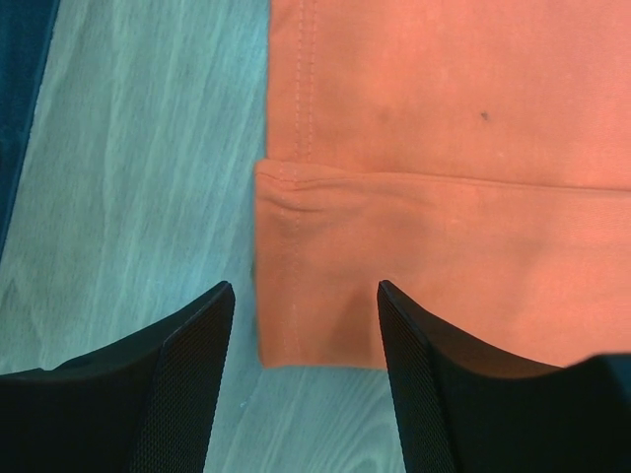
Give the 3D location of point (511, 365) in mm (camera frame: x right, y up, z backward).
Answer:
(35, -23, -70)

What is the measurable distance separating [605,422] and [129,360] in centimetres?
7.6

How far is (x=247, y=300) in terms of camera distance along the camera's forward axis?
0.571ft

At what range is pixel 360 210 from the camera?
0.528 ft

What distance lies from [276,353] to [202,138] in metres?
0.10

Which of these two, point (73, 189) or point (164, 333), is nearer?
point (164, 333)

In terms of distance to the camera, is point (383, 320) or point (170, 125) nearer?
point (383, 320)

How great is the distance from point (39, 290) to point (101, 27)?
118 mm

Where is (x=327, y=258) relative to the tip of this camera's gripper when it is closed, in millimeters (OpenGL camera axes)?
(10, 11, -18)

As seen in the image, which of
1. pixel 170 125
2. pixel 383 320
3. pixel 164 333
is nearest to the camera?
pixel 164 333

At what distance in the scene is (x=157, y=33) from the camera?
0.16 m

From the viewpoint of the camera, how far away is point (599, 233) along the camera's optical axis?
160 millimetres

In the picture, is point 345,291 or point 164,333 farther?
point 345,291

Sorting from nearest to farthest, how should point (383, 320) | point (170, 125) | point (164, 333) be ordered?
point (164, 333), point (383, 320), point (170, 125)

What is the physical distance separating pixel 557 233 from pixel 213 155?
0.15 m

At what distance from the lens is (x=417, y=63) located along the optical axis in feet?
0.51

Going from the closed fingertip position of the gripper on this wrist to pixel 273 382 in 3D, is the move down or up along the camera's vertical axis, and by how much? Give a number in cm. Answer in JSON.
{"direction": "down", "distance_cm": 4.7}

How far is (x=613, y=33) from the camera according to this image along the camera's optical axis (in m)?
0.15

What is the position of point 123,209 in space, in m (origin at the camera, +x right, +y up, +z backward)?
(-0.084, 0.013, -0.168)

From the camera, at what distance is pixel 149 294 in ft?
0.57

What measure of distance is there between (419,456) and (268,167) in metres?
0.11

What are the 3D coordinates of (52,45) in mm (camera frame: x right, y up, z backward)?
(-108, 79, -158)

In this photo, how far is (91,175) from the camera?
166 mm

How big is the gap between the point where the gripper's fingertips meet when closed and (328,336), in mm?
35

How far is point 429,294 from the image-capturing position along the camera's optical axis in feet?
0.55

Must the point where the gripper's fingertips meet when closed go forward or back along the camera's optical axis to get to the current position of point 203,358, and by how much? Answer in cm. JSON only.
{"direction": "back", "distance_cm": 3.7}
